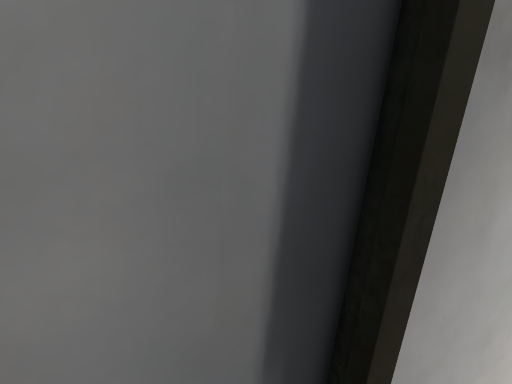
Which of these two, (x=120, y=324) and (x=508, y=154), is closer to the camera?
(x=120, y=324)

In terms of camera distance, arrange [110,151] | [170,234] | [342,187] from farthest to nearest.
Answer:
[342,187] > [170,234] > [110,151]

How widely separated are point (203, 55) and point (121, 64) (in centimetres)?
8.1

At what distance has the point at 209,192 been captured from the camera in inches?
20.04

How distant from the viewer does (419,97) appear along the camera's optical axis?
49.2cm

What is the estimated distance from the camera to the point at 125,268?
501mm

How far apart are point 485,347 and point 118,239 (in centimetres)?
83.1

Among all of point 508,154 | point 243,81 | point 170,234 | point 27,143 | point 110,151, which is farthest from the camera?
point 508,154

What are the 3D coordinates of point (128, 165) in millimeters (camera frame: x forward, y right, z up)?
(456, -131, 27)

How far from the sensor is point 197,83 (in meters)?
0.453

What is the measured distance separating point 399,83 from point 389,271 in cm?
23.2

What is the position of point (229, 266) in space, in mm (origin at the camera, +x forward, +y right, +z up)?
(563, -34, -94)

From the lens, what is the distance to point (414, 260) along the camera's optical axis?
567 millimetres

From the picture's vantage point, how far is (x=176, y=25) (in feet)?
1.387

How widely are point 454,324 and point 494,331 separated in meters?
0.148

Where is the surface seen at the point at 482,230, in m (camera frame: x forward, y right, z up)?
(0.769, 0.392, -0.067)

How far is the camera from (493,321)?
0.912 meters

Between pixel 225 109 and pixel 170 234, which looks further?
pixel 170 234

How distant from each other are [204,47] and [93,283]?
0.281 m

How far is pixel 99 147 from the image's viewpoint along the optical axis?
17.18 inches

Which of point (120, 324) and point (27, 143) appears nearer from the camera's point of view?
point (27, 143)

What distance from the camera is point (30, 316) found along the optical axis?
1.558 feet

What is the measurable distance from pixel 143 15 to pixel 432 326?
723mm
